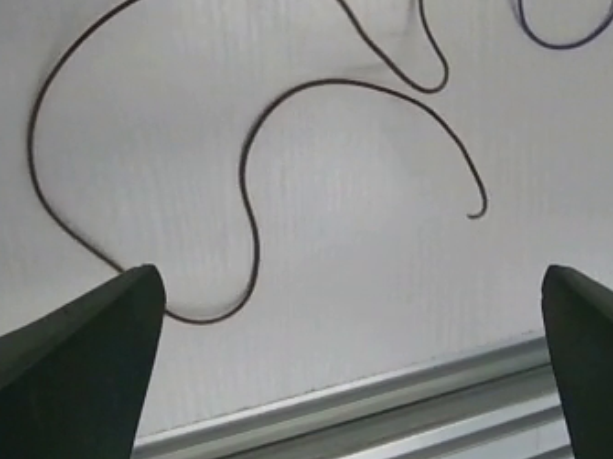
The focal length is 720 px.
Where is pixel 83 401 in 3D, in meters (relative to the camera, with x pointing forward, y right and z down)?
(0.110, -0.034, 0.026)

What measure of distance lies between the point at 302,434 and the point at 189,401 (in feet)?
0.19

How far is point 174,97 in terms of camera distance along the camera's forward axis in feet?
0.83

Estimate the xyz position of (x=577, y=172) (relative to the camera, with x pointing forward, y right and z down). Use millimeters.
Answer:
(326, 125, -26)

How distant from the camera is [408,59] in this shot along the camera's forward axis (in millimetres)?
277

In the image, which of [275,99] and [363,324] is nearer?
[275,99]

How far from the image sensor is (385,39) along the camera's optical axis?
10.66 inches

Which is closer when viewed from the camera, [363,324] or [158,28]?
[158,28]

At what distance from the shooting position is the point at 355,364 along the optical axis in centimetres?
32.5

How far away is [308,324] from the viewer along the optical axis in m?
0.31

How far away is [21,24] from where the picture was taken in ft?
0.75

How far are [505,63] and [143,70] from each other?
0.15 meters

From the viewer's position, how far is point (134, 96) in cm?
24.9

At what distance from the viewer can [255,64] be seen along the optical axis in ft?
0.85

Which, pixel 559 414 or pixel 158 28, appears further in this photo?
pixel 559 414

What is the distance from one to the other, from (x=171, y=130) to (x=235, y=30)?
0.140 feet

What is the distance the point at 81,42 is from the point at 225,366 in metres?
0.14
